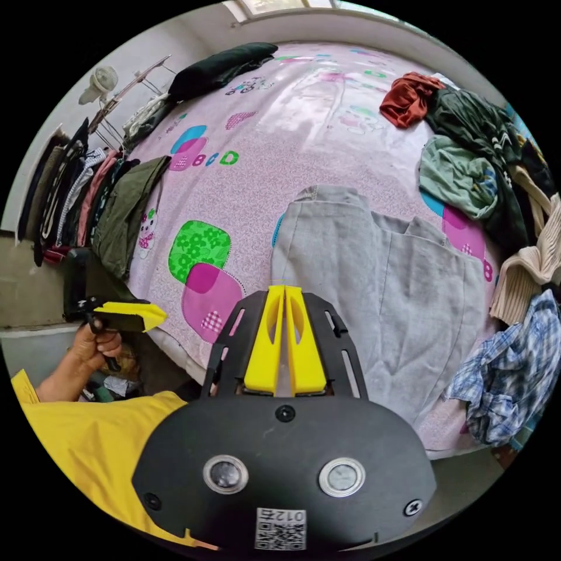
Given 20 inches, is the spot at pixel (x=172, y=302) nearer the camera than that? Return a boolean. true
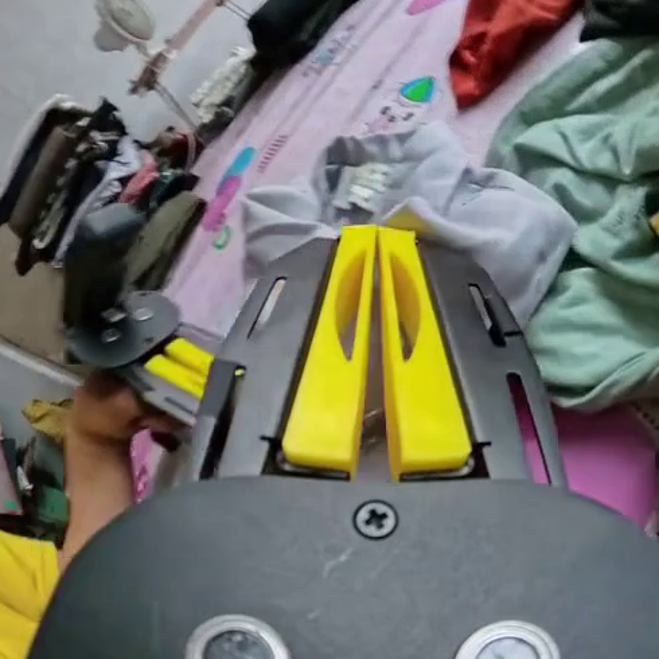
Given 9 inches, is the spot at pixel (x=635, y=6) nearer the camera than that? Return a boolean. true
